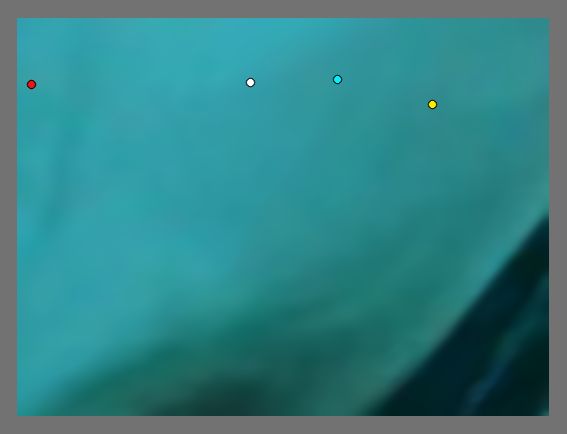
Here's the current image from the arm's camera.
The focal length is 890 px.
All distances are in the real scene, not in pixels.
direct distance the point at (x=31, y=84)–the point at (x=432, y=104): 0.123 m
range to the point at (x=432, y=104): 0.240 m
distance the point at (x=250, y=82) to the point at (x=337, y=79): 0.026 m
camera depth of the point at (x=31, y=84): 0.271 m
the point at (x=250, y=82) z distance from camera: 0.256 m
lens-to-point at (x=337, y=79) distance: 0.248 m
